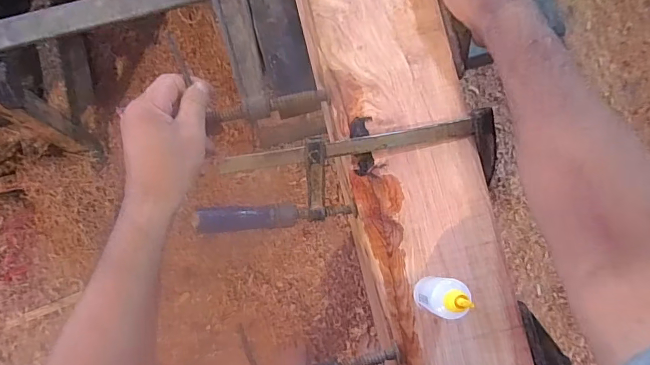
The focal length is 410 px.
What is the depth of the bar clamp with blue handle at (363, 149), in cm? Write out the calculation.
Edge pixels: (196, 211), (497, 147)
Real span ≈ 28.3 cm
Apparent span = √((497 - 196)² + (211 - 147)²) = 308 px
Distance = focal length × real span / apparent span = 410 × 28.3 / 308 = 37.7 cm
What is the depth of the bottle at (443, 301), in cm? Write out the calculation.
Edge pixels: (413, 298), (472, 298)
Real span ≈ 4.8 cm
Apparent span = 472 - 413 = 59 px
Distance = focal length × real span / apparent span = 410 × 4.8 / 59 = 33.4 cm
